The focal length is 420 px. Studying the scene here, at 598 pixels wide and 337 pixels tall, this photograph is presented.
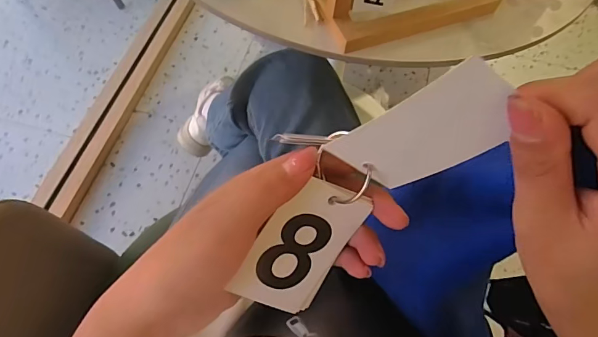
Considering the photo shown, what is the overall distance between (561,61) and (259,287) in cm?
159.3

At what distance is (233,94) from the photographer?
0.58 meters

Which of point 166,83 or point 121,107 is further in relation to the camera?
point 166,83

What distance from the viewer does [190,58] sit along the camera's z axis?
1.38 m

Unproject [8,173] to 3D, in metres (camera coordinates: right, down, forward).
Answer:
(-0.787, 0.014, 1.149)

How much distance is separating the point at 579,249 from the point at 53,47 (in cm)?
158.1

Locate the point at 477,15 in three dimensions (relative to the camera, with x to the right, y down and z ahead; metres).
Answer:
(0.205, -0.176, 0.486)

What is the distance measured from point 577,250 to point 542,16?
1.449 ft

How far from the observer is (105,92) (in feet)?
4.00

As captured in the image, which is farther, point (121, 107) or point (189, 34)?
point (189, 34)

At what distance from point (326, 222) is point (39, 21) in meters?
1.60

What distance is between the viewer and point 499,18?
1.629 feet

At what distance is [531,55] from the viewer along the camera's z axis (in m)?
1.49

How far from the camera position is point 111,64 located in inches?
53.73

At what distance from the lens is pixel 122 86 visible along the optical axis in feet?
4.07

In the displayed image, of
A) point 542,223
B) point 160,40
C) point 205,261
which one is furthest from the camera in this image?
point 160,40

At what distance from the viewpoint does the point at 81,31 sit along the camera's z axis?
1427 millimetres

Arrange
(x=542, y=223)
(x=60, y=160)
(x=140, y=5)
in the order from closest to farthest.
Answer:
1. (x=542, y=223)
2. (x=60, y=160)
3. (x=140, y=5)

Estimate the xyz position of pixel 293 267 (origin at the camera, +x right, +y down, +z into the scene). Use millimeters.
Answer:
(-3, 52, 221)

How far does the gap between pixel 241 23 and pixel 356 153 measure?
32.9 centimetres

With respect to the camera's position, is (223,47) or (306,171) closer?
(306,171)

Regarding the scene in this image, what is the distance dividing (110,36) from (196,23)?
0.29 m

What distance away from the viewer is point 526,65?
1.48 m
